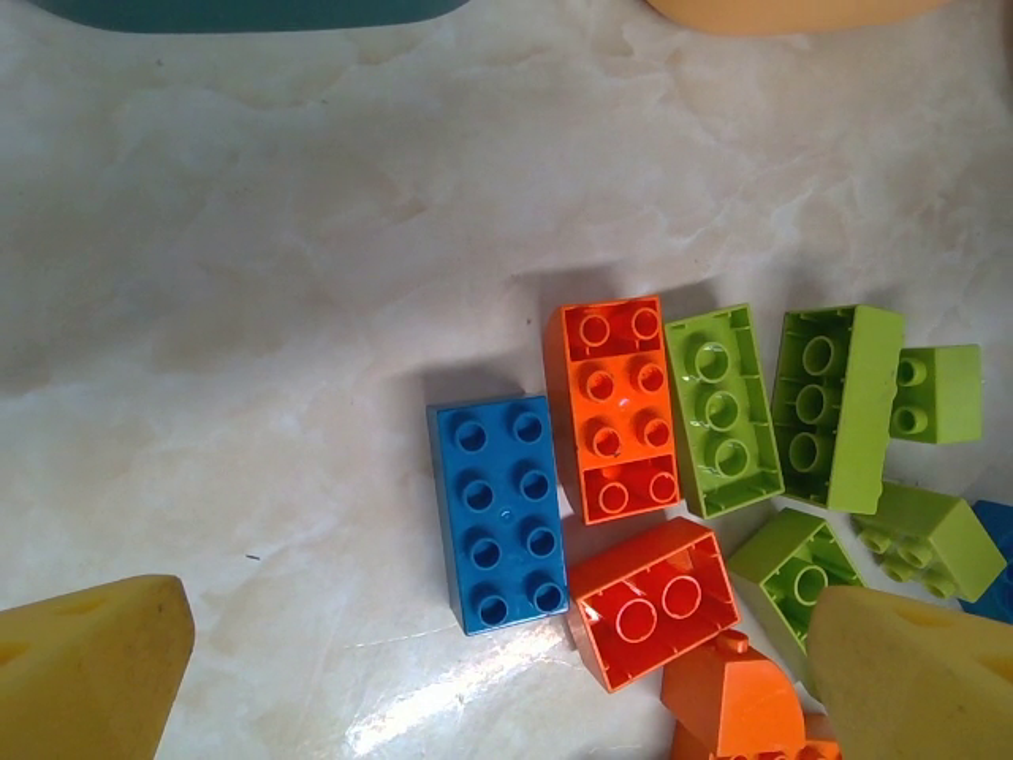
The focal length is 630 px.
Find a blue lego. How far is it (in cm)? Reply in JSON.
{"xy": [494, 463], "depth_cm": 17.2}
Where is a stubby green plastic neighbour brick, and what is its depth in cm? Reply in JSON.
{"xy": [725, 434], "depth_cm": 20.3}
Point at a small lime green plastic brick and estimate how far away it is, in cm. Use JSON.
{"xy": [926, 537], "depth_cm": 19.9}
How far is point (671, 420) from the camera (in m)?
0.20
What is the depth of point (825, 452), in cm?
19.5
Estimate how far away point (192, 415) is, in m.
0.17
